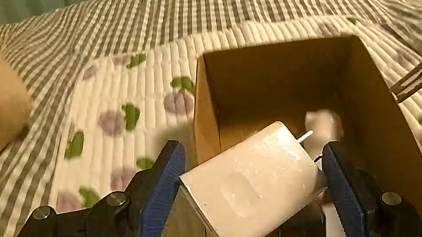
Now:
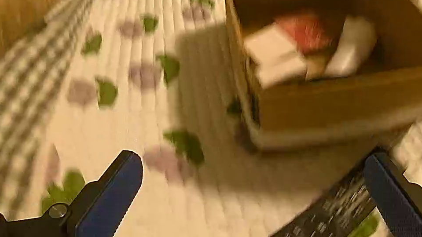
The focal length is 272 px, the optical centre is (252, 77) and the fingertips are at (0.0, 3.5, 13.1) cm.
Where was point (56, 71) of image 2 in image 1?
[42, 185]
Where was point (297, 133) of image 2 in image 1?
out of view
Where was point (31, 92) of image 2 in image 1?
[22, 212]
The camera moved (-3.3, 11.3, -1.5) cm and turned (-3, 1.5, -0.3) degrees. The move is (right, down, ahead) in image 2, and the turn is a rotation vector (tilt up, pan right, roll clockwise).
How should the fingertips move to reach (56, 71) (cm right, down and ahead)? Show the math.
Same point in image 1: (42, 185)
Lens distortion: too large to triangulate
Estimated depth ≈ 22.9 cm
Right of the camera ≈ -20.3 cm
Down from the camera ≈ -0.6 cm
Offset = (right, down, depth) - fingertips = (-20.3, -0.6, 22.9) - (0.0, 3.5, 13.1) = (-20.3, -4.1, 9.8) cm
Between the fingers? no
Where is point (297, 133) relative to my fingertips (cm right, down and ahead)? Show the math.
Same point in image 1: out of view, so can't triangulate
Estimated depth ≈ 22.0 cm
Right of the camera ≈ 3.8 cm
Down from the camera ≈ 4.7 cm
Offset = (right, down, depth) - fingertips = (3.8, 4.7, 22.0) - (0.0, 3.5, 13.1) = (3.8, 1.2, 8.9) cm
Between the fingers? no
